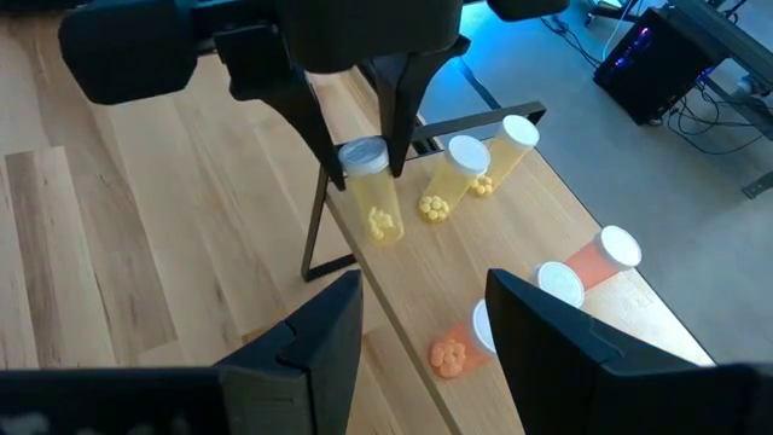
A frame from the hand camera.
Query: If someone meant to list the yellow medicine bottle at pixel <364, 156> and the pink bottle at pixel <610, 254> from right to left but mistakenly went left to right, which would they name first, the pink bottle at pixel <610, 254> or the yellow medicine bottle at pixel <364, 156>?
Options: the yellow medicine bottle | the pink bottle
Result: the yellow medicine bottle
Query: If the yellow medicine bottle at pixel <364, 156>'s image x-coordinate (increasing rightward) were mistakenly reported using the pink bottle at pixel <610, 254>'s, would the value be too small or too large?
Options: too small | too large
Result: too large
